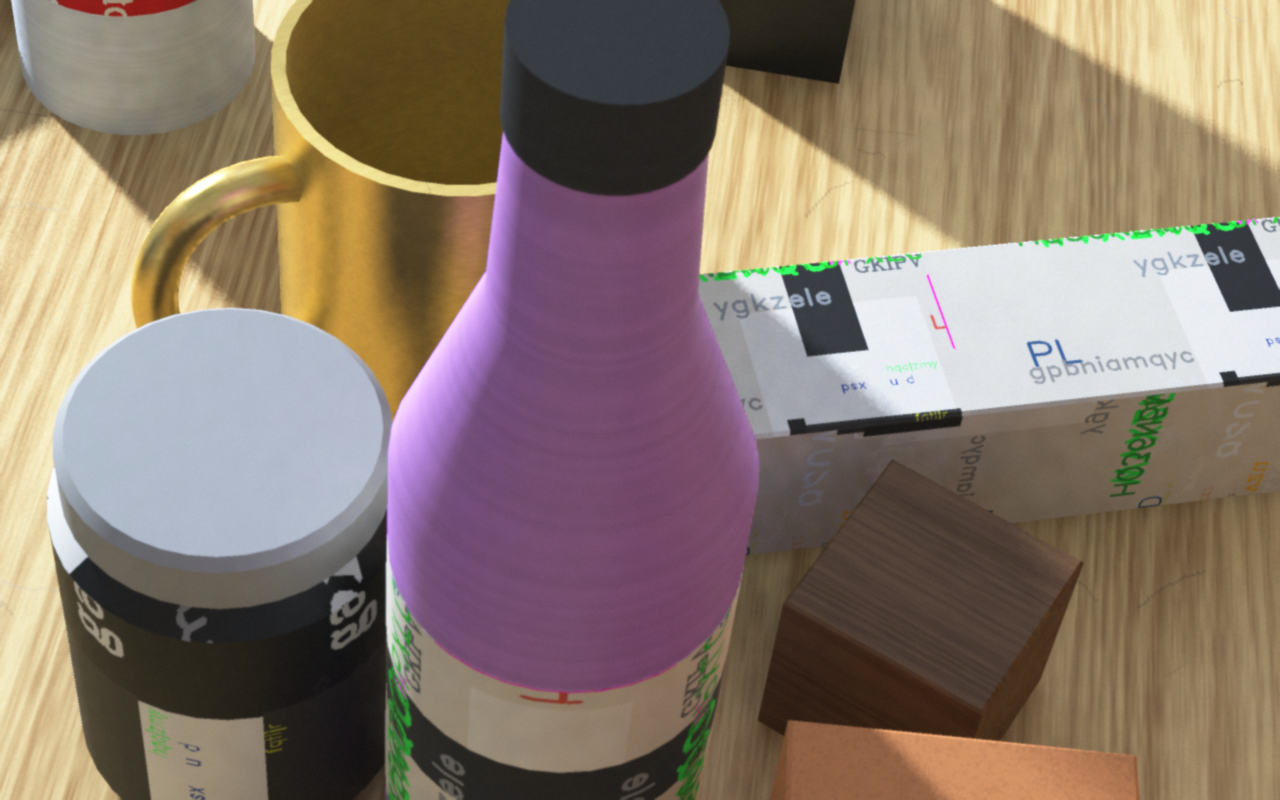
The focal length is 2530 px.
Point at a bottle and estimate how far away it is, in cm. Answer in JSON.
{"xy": [575, 440], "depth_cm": 37.3}
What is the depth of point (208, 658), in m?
0.456
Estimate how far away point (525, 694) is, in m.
0.408
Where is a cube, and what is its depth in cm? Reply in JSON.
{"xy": [919, 618], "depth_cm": 50.6}
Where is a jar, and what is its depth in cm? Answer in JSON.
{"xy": [226, 559], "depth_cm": 44.0}
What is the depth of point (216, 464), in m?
0.452
